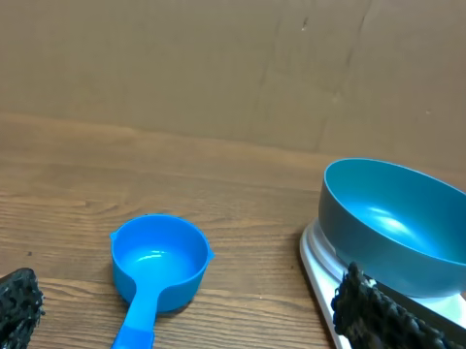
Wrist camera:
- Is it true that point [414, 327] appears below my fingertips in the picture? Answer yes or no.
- yes
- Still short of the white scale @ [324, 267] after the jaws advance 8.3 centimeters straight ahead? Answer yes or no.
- yes
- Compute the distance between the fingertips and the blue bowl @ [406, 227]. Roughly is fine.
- roughly 37 centimeters
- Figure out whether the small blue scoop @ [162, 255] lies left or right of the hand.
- left
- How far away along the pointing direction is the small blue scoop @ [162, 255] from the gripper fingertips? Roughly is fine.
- roughly 18 centimeters
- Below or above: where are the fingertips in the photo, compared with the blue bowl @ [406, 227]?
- below
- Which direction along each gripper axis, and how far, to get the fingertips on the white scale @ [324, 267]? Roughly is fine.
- 13 centimeters to the right, then 15 centimeters down, then 17 centimeters forward
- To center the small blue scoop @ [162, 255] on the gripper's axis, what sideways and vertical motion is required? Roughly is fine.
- 3 centimeters to the left, then 14 centimeters down
